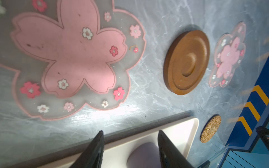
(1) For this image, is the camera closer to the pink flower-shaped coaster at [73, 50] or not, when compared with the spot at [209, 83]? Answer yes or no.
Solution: yes
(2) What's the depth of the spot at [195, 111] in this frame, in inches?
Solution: Close to 10.0 in.
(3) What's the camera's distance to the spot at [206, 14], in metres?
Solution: Looks like 0.167 m.
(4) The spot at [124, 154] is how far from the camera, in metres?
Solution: Its depth is about 0.177 m.
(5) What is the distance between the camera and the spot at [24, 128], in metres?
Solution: Around 0.101 m.
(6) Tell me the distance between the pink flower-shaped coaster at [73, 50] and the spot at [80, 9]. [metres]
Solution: Around 0.038 m, point to point.
